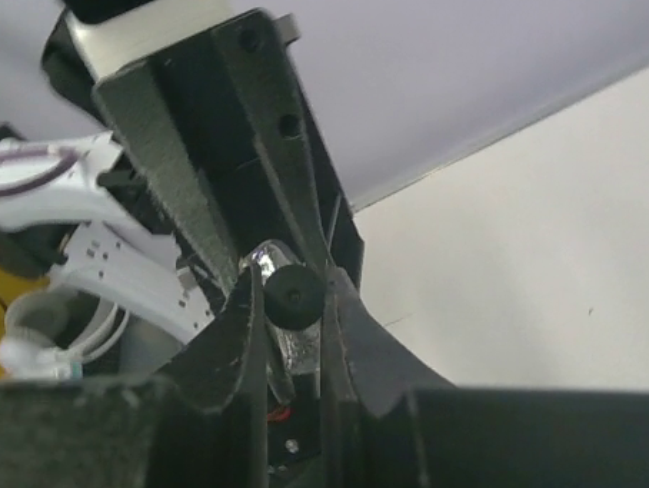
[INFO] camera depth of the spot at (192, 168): 183 mm
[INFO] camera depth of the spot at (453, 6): 705 mm
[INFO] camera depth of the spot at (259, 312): 110 mm
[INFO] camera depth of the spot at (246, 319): 105 mm
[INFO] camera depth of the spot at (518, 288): 635 mm
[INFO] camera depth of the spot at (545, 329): 593 mm
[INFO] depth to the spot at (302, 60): 736 mm
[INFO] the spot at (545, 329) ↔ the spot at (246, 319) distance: 551 mm
